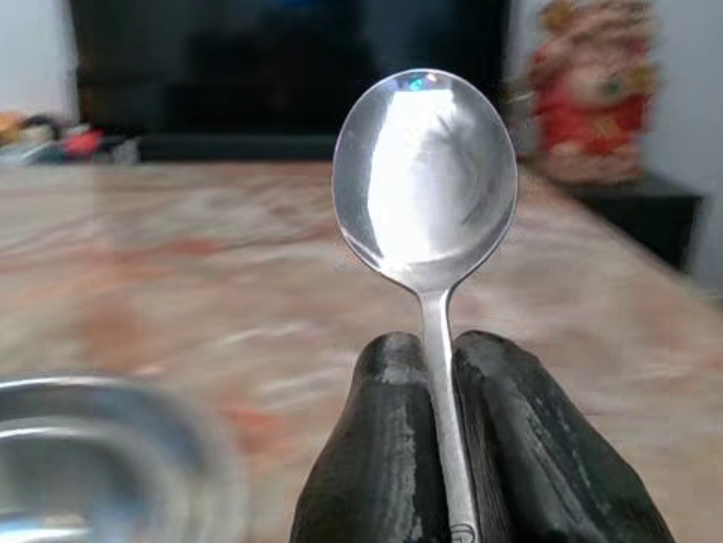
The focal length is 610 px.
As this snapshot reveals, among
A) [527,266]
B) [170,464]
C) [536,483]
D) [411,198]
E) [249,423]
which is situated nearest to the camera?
[536,483]

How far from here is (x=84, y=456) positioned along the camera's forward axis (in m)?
0.221

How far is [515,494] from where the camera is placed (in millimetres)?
63

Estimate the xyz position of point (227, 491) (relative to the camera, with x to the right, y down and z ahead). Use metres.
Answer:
(-0.045, 0.073, 0.202)

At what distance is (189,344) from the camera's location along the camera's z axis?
0.380m

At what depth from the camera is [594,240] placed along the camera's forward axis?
1.866ft

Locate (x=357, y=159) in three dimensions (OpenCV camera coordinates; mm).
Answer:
(-1, -24, 135)

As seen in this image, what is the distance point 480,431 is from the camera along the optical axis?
7.4 cm

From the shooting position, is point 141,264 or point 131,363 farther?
point 141,264

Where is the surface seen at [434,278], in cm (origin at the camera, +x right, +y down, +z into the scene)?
(1.5, 0.1, 12.4)

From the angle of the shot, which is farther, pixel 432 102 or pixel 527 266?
pixel 527 266

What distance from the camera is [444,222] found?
0.416ft

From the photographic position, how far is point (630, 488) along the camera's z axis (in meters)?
0.063

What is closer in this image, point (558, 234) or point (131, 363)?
point (131, 363)

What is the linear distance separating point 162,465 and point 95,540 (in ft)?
0.098

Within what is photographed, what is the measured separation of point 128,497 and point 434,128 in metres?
0.158

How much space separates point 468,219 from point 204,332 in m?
0.300

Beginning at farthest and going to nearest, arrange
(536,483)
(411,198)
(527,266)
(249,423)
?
(527,266) > (249,423) > (411,198) > (536,483)

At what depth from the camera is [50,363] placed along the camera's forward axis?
360 mm

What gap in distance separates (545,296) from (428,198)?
34.4 cm

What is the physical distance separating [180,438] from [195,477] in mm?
24

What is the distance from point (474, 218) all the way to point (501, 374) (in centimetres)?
5.3

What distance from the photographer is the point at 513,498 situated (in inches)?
2.48
